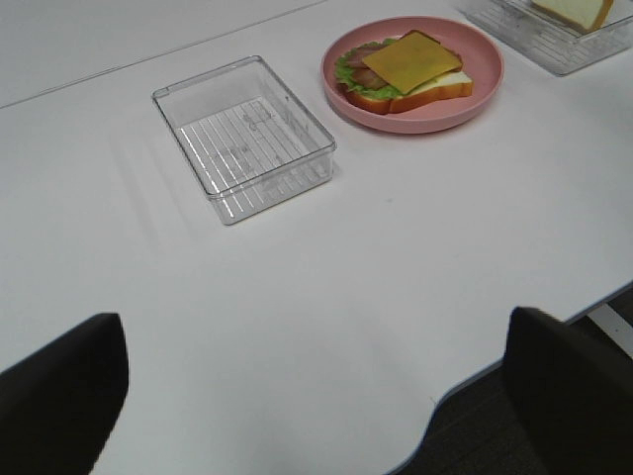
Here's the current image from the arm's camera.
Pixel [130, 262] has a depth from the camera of 45.1 cm.
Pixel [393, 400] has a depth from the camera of 35.1 cm.
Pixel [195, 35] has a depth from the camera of 71.2 cm.
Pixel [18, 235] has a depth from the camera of 48.5 cm.
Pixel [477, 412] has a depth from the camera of 103.5 cm.
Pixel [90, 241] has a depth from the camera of 47.2 cm.
